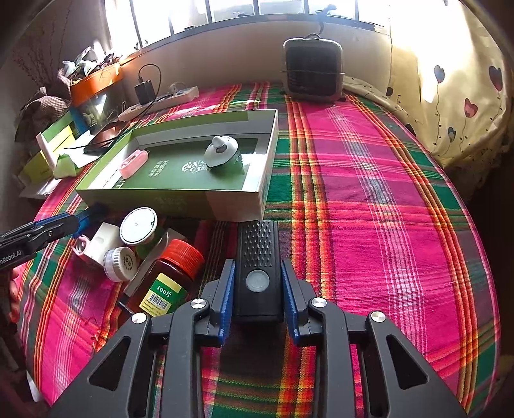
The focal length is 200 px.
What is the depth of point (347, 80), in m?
0.387
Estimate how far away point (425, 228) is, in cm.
13.0
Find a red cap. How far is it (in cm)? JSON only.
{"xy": [179, 253], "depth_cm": 11.6}
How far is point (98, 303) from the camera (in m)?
0.119
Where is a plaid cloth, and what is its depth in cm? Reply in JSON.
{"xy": [377, 228], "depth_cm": 13.9}
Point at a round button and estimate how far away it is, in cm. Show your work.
Location: (257, 280)
Edge pixels: (249, 273), (265, 289)
Size in the image = sqrt((265 - 249)^2 + (289 - 273)^2) = 23 px
Actual size ≈ 1.3 cm
Distance = focal length * actual size / size in the image = 200 * 1.3 / 23 = 11.3 cm
